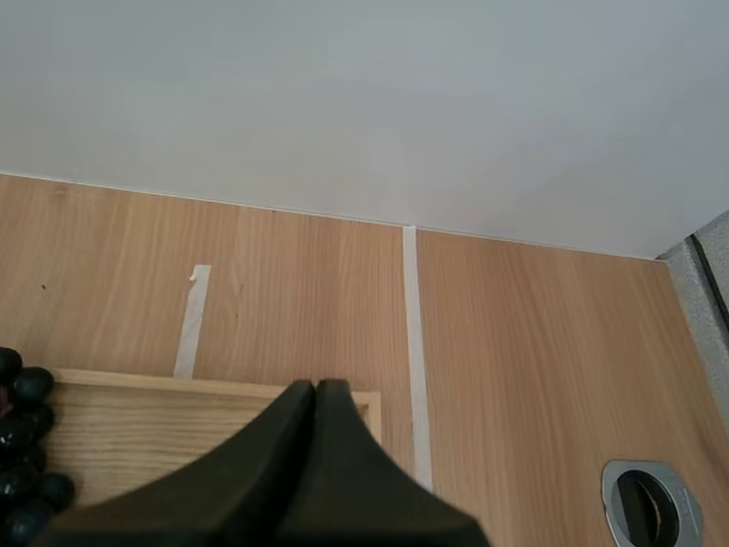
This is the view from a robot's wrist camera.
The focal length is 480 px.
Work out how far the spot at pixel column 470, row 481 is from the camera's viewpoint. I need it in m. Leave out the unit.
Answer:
0.330
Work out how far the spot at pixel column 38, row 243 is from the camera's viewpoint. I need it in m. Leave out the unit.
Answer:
0.341
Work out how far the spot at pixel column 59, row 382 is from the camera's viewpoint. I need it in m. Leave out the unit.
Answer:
0.281
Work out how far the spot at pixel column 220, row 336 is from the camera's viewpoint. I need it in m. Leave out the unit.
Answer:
0.339
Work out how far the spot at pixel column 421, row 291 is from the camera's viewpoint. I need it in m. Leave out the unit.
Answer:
0.393
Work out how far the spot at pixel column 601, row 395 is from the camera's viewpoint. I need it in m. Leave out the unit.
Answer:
0.385
